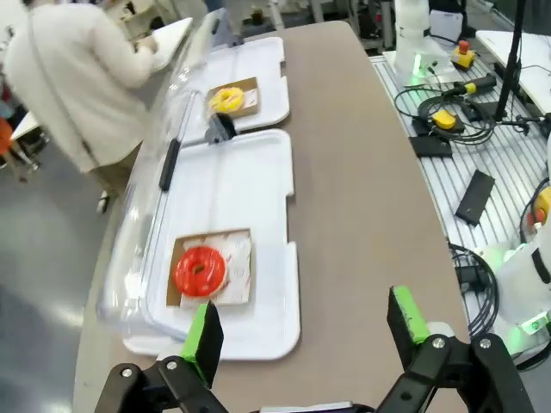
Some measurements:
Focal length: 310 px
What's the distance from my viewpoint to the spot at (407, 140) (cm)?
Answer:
59 cm.
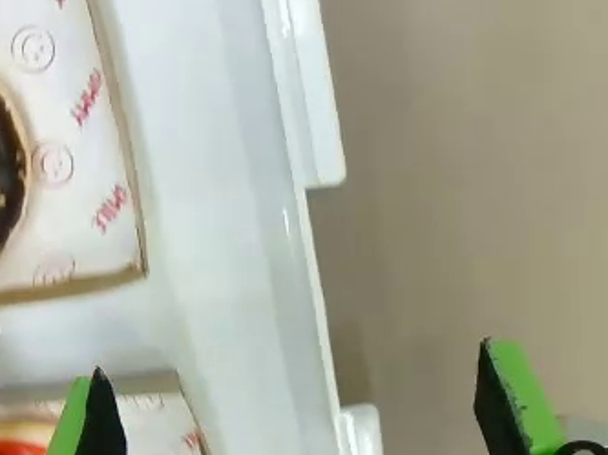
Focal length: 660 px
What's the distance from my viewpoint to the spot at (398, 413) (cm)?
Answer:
30 cm.
